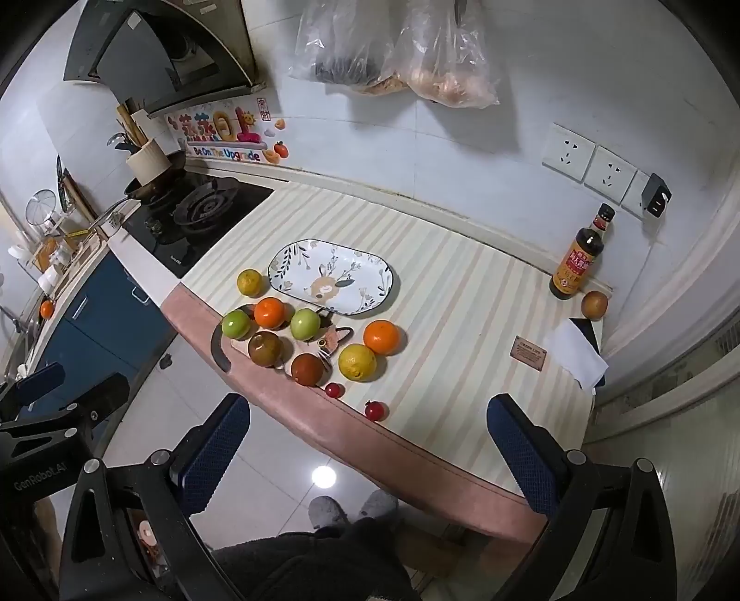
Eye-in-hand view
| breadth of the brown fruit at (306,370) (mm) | 54 |
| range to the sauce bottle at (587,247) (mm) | 414 |
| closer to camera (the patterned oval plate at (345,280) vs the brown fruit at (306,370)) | brown fruit |
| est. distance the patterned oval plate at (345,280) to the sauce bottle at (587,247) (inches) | 19.7 |
